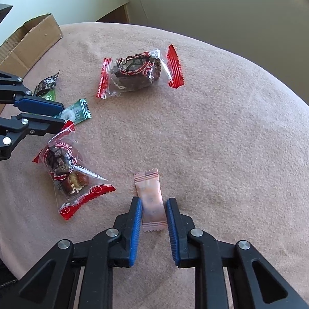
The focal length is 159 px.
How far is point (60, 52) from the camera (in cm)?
18.0
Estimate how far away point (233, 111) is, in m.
0.134
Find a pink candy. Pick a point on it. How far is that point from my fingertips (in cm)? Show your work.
Where the fingertips would meet: pixel (153, 206), depth ≈ 12.9 cm
Pink candy: pixel (151, 200), depth ≈ 12.0 cm
Forward = object depth - fingertip depth = 12.0 - 12.9 = -0.9 cm
Right of the fingertips ≈ -0.2 cm
Down from the fingertips ≈ -0.7 cm
Total distance = sqrt(forward^2 + right^2 + down^2) = sqrt((-0.9)^2 + (-0.2)^2 + (-0.7)^2) = 1.2 cm
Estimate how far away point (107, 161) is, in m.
0.135
